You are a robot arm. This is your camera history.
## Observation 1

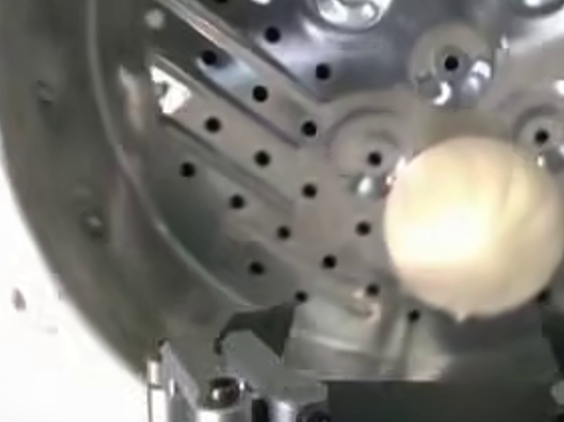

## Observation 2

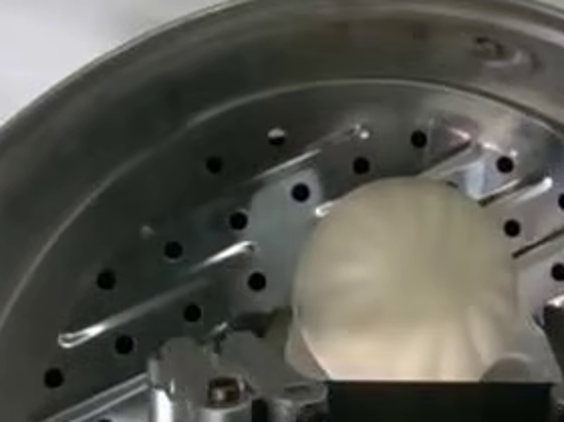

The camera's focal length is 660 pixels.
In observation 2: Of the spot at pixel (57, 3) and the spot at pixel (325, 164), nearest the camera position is the spot at pixel (325, 164).
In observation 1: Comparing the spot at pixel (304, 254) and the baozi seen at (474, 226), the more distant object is the spot at pixel (304, 254).
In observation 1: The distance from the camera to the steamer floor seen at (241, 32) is 26.1cm.
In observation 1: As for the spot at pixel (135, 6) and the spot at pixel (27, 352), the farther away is the spot at pixel (27, 352).
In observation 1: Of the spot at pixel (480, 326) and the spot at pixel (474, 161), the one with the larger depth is the spot at pixel (480, 326).
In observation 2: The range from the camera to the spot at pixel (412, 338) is 21.6cm.
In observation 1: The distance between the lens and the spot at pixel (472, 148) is 25.4cm.
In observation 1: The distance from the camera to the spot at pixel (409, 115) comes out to 26.8cm.
